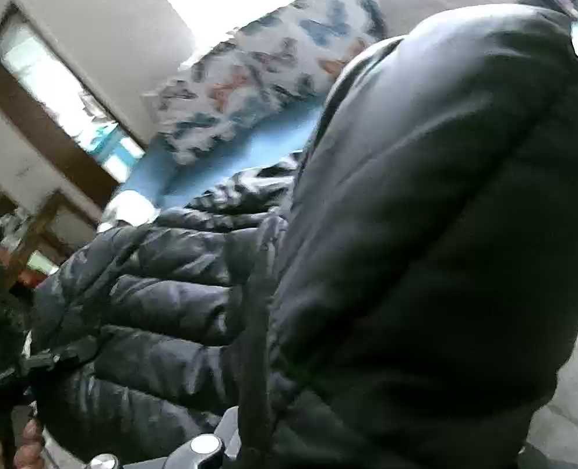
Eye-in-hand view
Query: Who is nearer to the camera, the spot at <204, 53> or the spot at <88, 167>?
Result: the spot at <204, 53>
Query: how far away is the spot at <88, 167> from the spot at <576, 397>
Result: 119.6 inches
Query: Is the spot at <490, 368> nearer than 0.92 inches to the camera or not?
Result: no
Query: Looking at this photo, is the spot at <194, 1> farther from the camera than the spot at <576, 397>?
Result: yes
